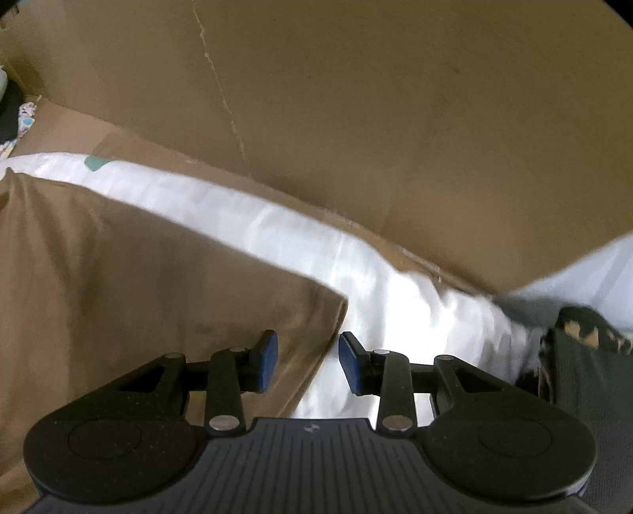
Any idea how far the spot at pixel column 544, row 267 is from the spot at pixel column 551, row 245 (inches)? 0.9
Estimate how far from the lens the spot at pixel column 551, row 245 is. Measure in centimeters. 14.1
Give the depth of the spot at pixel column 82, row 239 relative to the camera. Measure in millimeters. 190
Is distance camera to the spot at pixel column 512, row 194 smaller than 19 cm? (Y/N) Y
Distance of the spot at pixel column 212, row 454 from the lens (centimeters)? 4.6
